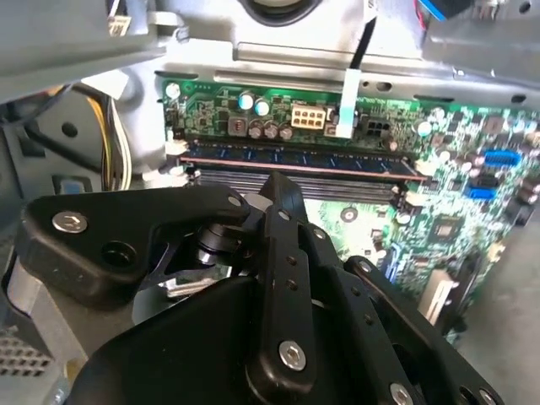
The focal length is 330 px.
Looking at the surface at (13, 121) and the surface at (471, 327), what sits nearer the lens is the surface at (13, 121).
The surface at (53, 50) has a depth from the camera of 94 millimeters.
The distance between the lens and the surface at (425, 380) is 85 millimeters.
